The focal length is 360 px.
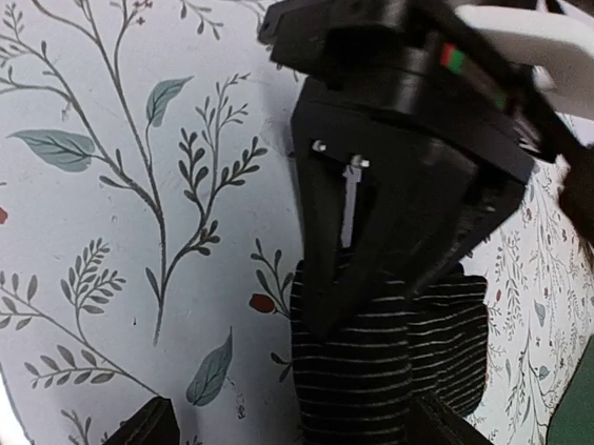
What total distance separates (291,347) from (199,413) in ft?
0.140

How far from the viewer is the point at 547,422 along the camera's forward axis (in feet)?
0.858

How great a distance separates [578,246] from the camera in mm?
363

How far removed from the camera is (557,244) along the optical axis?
314mm

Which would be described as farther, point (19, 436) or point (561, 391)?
point (561, 391)

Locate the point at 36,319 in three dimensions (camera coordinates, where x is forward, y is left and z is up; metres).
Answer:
(0.093, 0.085, -0.031)

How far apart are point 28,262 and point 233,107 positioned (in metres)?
0.101

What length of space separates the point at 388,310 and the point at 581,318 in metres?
0.415

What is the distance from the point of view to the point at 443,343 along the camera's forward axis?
137mm

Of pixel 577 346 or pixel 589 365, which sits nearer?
pixel 589 365

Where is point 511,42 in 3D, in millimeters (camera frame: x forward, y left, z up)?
(63, -47, 40)

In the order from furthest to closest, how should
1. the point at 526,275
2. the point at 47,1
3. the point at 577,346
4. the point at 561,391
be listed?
the point at 577,346, the point at 561,391, the point at 526,275, the point at 47,1

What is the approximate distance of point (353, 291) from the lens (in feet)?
0.341

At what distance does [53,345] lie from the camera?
95 millimetres

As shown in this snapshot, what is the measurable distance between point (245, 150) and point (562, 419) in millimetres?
376

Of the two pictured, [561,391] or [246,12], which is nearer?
[246,12]

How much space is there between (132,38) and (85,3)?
0.098 feet

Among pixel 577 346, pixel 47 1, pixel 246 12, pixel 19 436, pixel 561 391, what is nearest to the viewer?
pixel 19 436

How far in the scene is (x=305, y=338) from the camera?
11.9cm

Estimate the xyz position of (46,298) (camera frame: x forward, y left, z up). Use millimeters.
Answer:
(97, 82, -25)

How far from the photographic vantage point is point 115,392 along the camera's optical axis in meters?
0.102

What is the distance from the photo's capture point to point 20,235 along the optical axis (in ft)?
0.312

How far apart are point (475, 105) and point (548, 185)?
0.343 m
